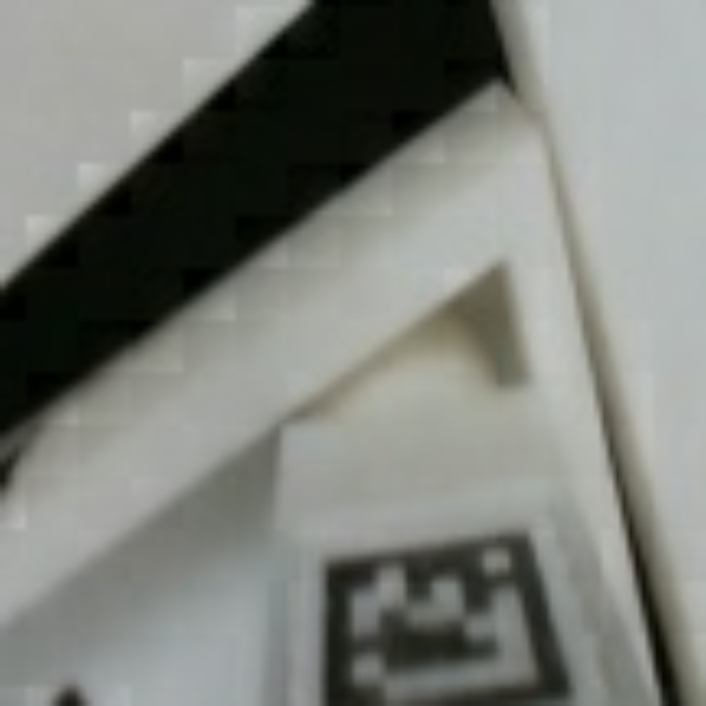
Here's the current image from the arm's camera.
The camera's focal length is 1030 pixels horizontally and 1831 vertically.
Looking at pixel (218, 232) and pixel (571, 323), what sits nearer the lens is pixel (571, 323).
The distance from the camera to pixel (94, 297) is 14.8 cm.
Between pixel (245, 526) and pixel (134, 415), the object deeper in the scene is pixel (245, 526).
